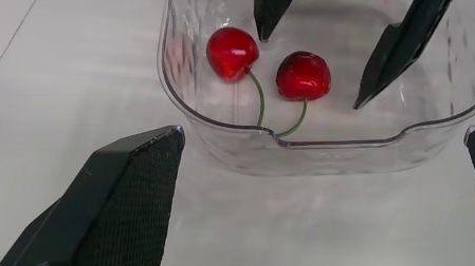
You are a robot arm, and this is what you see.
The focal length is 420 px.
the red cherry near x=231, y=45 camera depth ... 9.5 in
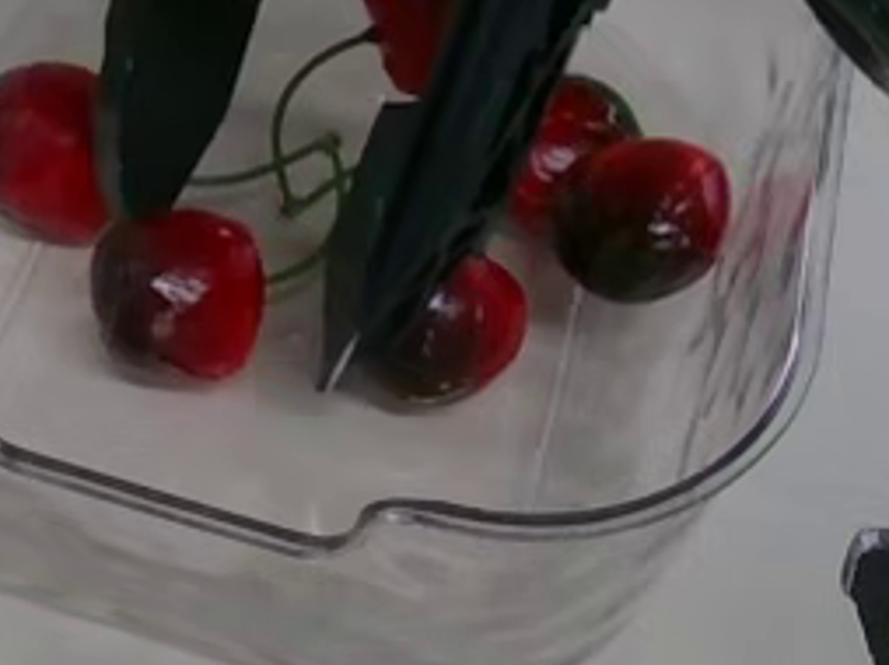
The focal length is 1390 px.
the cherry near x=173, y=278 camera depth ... 9.0 in
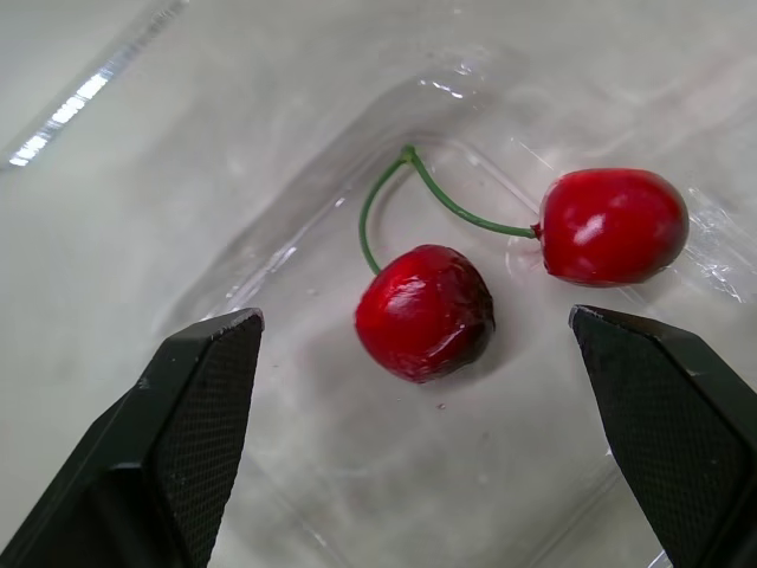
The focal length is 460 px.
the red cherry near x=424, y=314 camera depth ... 3.9 in
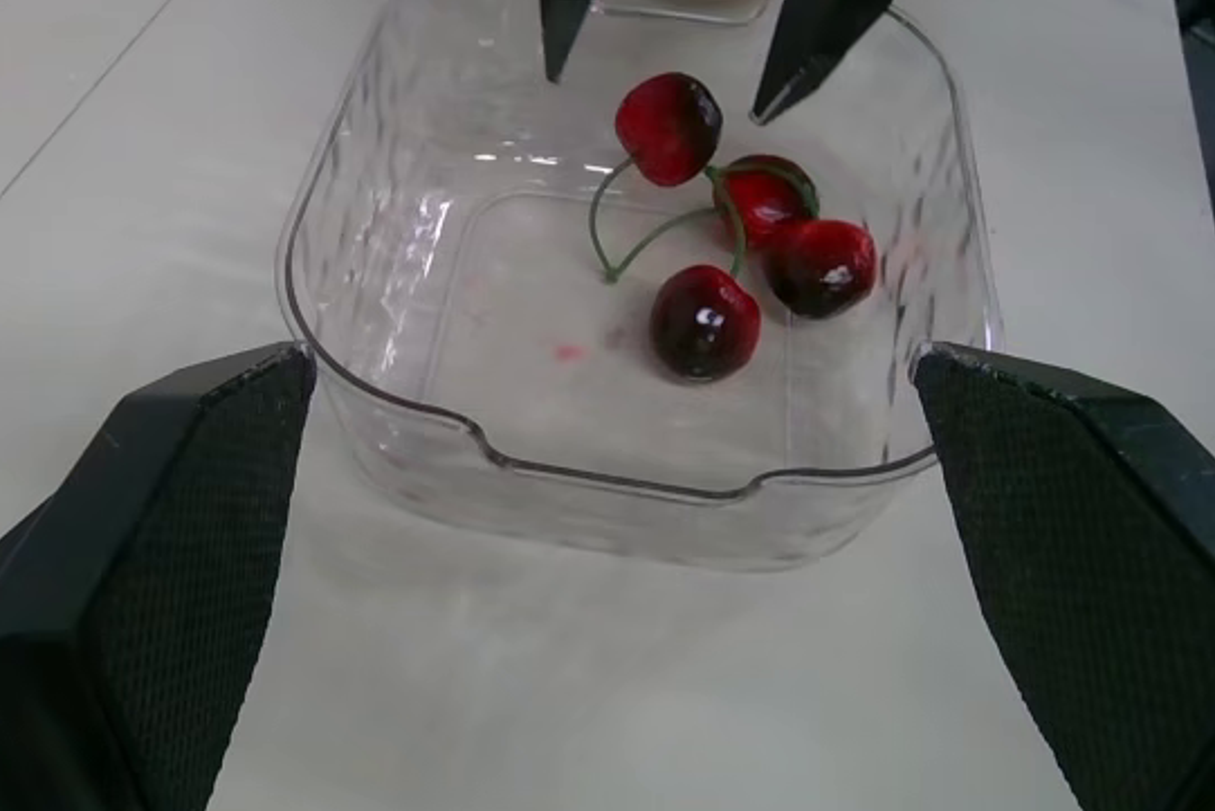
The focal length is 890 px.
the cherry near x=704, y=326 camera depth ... 9.4 in
